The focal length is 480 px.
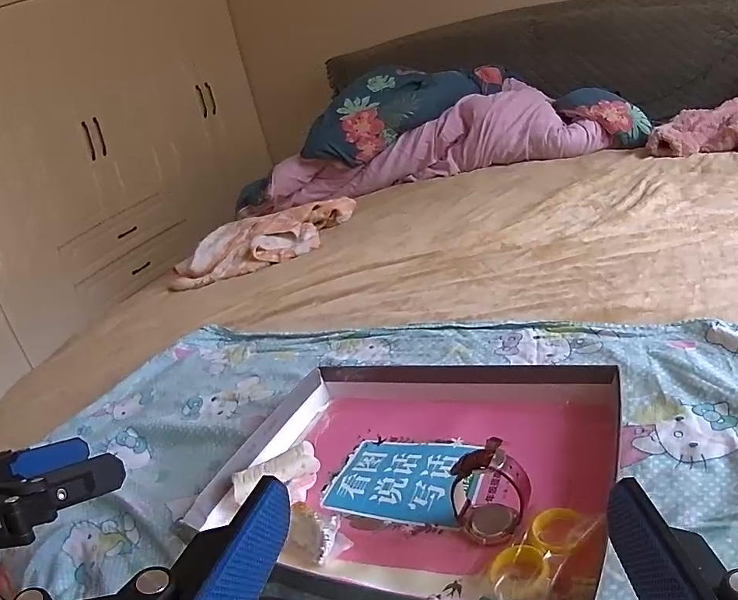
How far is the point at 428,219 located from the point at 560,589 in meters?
0.950

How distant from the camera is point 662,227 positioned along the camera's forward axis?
67.7 centimetres

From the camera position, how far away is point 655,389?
353mm

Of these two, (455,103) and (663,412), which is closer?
(663,412)

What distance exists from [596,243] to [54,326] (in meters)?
2.256

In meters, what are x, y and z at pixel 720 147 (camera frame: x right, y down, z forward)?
(0.994, -0.491, 1.070)

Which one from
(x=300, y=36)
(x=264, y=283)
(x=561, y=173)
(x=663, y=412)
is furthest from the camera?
(x=300, y=36)

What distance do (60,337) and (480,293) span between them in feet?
6.942

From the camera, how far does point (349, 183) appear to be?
64.32 inches

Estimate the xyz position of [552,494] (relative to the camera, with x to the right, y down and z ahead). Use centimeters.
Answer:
(12.5, 13.3, 29.2)

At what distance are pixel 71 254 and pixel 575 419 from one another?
2.350 metres

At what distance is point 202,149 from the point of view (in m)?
2.655

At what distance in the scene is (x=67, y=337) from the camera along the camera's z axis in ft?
6.511

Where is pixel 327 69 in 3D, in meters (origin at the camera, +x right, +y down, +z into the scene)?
(-0.262, -1.254, 2.389)

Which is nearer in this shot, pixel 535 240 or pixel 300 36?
pixel 535 240

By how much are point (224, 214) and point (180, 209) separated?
32.6 cm

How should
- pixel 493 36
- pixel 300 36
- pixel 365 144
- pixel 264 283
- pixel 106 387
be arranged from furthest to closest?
1. pixel 300 36
2. pixel 493 36
3. pixel 365 144
4. pixel 264 283
5. pixel 106 387

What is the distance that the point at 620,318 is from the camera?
0.477 metres

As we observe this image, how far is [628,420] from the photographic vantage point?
33.6 cm

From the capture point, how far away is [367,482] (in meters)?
0.362

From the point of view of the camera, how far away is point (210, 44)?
103.30 inches

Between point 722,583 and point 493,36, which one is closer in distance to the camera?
point 722,583

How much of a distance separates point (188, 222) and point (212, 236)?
1466 millimetres
